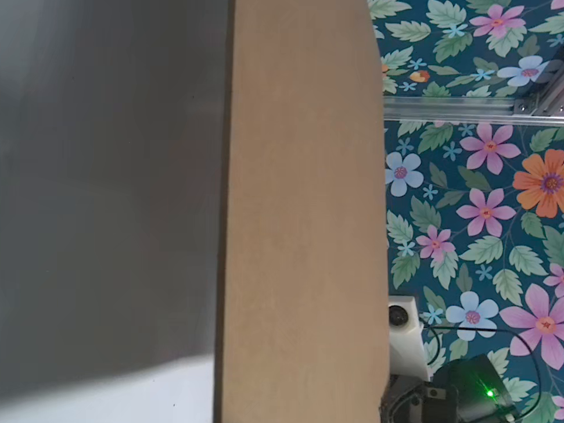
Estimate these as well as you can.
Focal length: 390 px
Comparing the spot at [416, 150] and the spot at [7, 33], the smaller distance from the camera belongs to the spot at [7, 33].
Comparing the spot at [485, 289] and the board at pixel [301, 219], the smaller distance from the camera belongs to the board at pixel [301, 219].
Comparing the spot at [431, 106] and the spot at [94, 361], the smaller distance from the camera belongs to the spot at [94, 361].
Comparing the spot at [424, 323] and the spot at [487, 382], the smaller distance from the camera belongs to the spot at [487, 382].
